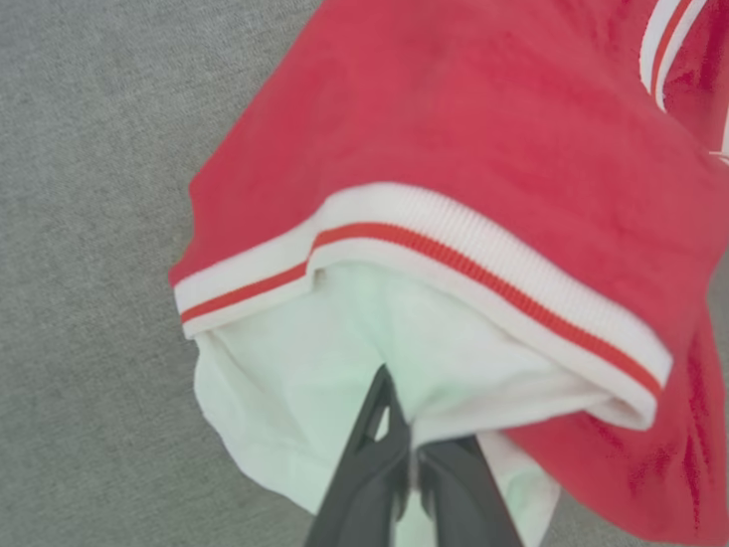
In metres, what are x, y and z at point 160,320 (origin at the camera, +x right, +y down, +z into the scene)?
(-0.074, 0.018, 0.186)

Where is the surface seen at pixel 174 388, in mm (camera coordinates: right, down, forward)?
(-69, 42, 183)

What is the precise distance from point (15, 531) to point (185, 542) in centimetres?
6.1

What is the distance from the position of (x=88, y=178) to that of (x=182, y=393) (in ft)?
0.29

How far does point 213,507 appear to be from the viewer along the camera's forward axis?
17.8 cm

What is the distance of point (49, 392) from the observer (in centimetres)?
18.6

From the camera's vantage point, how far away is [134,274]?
0.621ft

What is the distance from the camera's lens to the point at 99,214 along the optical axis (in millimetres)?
194

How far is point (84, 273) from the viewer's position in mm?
191

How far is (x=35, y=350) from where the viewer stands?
0.617 ft

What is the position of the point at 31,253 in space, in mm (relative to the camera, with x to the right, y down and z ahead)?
(-124, -7, 193)

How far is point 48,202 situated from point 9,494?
10.8 cm

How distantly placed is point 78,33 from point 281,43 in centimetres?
8.5

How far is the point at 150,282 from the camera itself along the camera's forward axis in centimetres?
18.9

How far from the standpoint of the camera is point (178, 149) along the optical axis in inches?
7.72

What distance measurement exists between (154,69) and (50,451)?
150 millimetres

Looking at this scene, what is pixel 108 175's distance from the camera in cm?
19.6

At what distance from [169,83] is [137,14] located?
3.6 cm
